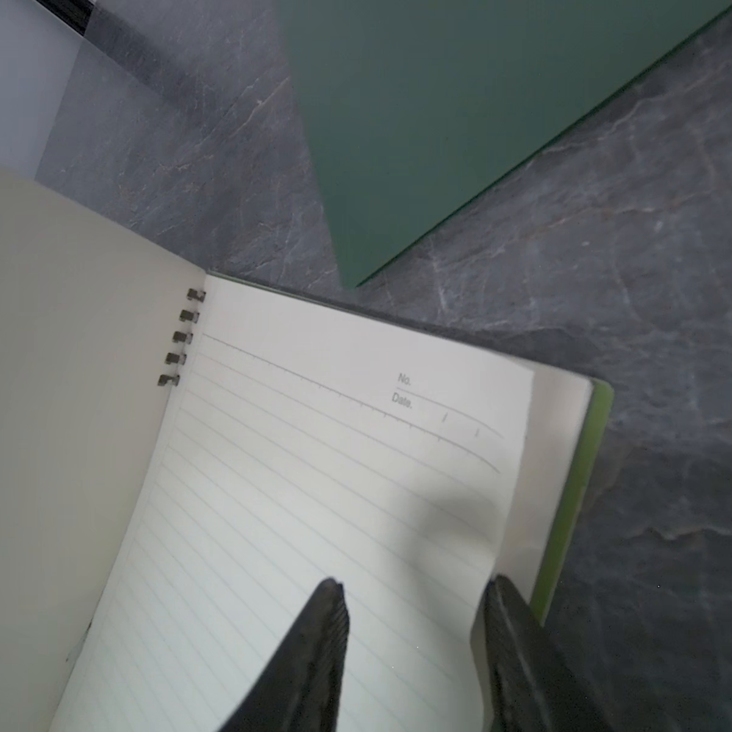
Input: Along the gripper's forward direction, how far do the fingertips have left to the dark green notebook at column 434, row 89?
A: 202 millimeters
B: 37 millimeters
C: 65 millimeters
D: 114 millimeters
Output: D: 114 millimeters
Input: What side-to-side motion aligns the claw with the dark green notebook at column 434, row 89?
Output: 5 millimeters to the right
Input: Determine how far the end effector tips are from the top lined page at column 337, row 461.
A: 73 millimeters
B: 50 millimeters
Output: B: 50 millimeters
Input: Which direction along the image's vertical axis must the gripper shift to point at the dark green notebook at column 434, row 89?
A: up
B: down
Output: A: up
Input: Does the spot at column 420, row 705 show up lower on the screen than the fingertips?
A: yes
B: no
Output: A: yes
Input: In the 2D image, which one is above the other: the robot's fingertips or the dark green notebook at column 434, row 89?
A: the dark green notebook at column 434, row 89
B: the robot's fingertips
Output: A: the dark green notebook at column 434, row 89
